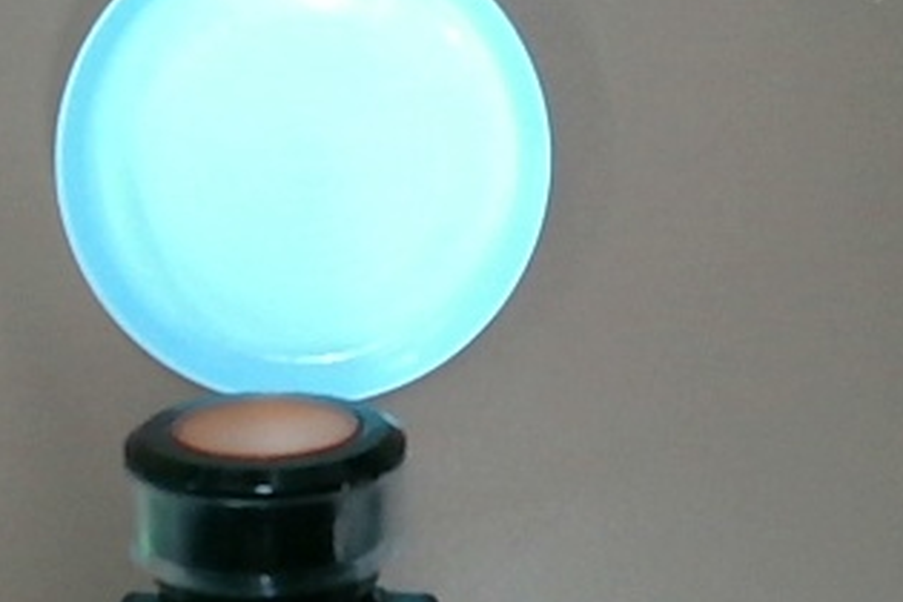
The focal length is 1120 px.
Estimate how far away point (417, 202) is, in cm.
43.8
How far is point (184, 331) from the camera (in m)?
0.438
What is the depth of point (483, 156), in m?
0.436
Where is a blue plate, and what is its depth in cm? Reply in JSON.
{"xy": [305, 121], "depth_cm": 43.0}
